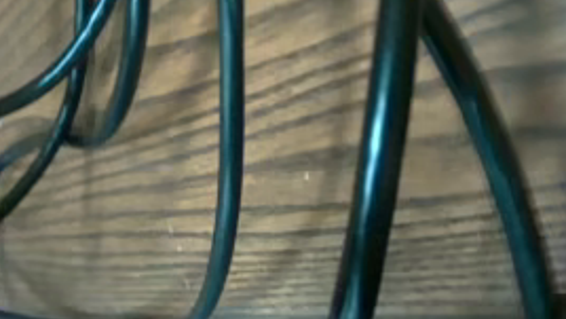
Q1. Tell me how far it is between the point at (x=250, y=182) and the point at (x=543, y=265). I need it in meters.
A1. 0.073

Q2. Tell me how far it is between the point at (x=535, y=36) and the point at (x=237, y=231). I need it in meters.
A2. 0.086

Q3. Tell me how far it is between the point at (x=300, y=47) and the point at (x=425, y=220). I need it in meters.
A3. 0.041

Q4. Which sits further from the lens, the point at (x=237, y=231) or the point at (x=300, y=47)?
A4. point at (x=237, y=231)

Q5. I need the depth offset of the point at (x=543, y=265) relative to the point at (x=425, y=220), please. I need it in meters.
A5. -0.028

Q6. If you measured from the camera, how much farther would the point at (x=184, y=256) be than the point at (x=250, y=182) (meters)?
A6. 0.026

